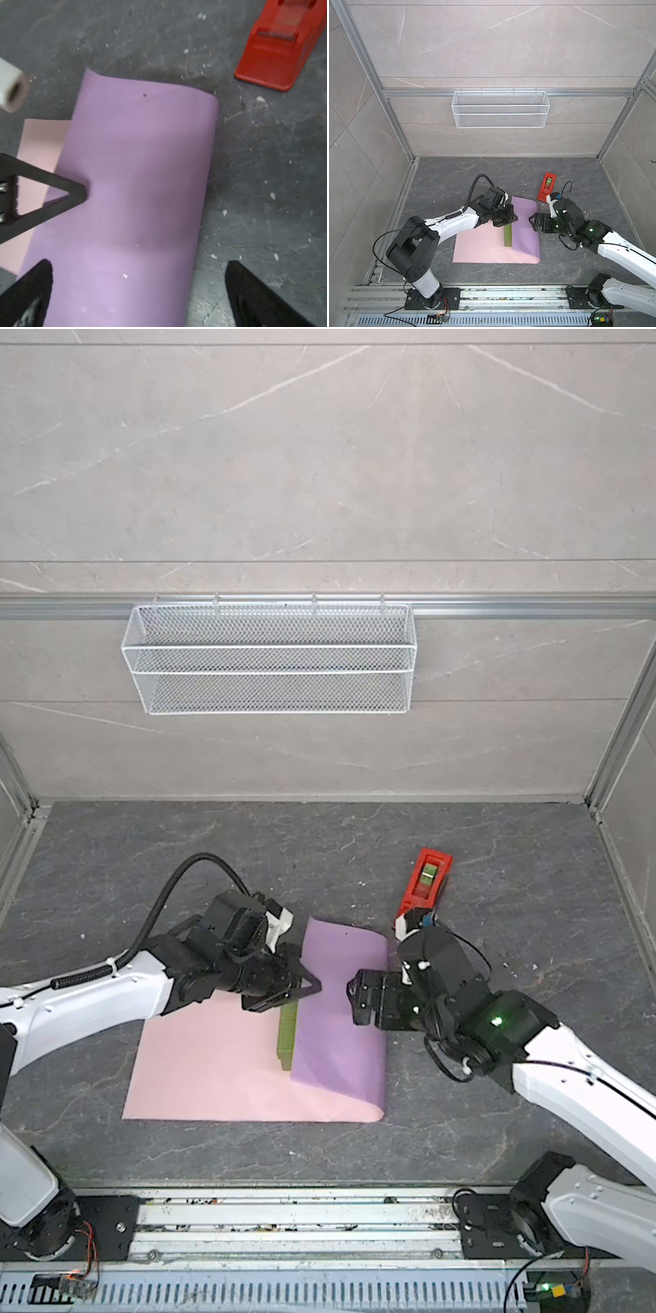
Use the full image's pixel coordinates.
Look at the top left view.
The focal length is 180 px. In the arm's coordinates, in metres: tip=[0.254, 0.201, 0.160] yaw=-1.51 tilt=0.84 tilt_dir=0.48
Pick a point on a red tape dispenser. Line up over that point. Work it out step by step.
Red tape dispenser: at (283, 48)
Spot straight below the gripper: (173, 249)
Error right in the image: about 0.108 m
Error up in the image: about 0.162 m
Image right, in the arm's axes = (cos(yaw), sin(yaw)) = (cos(-1.51), sin(-1.51)) = (0.061, -0.998)
Image up, in the arm's axes = (-sin(yaw), cos(yaw)) = (0.998, 0.061)
Move = error right * image right + error up * image up = 0.108 * (0.061, -0.998) + 0.162 * (0.998, 0.061) = (0.168, -0.098) m
Goal = tip + move = (0.254, 0.201) + (0.168, -0.098) = (0.422, 0.103) m
Distance to move = sqrt(0.168^2 + (-0.098)^2) = 0.194 m
Lined up before the move (within 0.02 m)? 0.194 >= 0.02, so no
